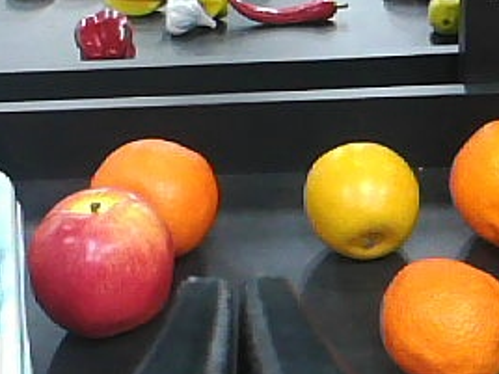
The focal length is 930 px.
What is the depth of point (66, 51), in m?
1.202
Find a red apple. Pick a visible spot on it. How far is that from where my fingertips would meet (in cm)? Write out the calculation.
Where the fingertips would meet: pixel (233, 352), depth ≈ 12.0 cm
Red apple: pixel (103, 252), depth ≈ 57.2 cm
Ahead = object depth - fingertip depth = 57.2 - 12.0 = 45.2 cm
Right of the fingertips ≈ -8.0 cm
Down from the fingertips ≈ 5.0 cm
Total distance = sqrt(ahead^2 + right^2 + down^2) = sqrt(45.2^2 + (-8.0)^2 + 5.0^2) = 46.2 cm
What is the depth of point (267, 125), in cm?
81.0
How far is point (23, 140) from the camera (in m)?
0.836
